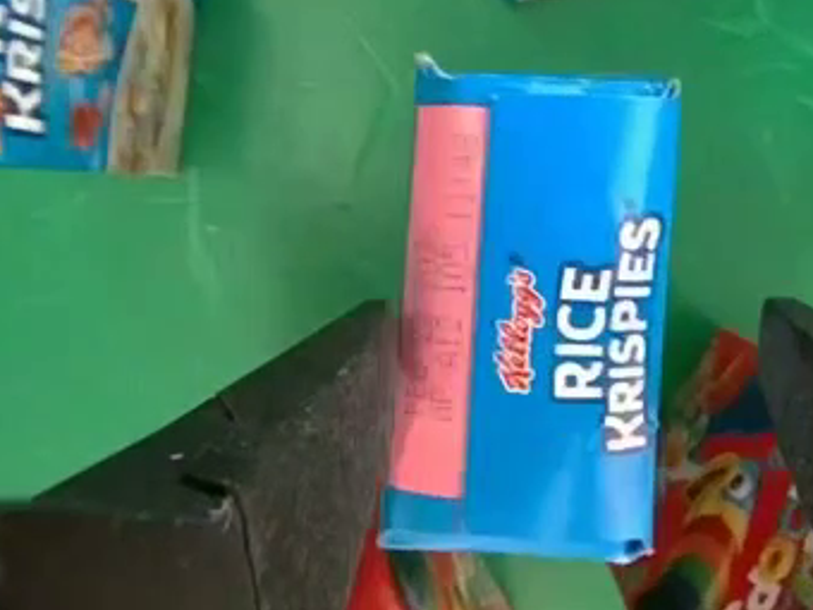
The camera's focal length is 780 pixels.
Q1. To line the hand up with the blue cereal box at (534, 314), how far left or right, and how far up or down? (Unit: inches)
A1. left 0.3 inches / up 0.2 inches

